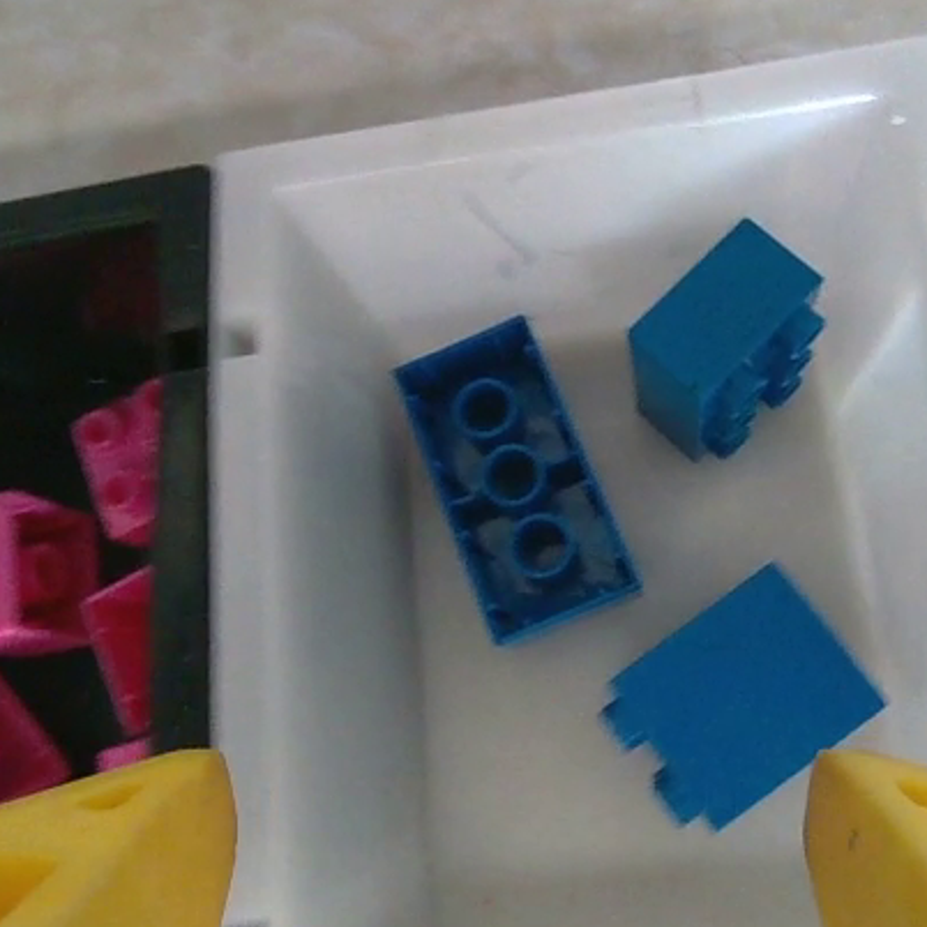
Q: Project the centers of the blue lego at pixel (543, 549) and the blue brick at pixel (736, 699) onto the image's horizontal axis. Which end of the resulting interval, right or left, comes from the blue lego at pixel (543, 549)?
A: left
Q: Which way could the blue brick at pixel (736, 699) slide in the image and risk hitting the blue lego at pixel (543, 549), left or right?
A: left
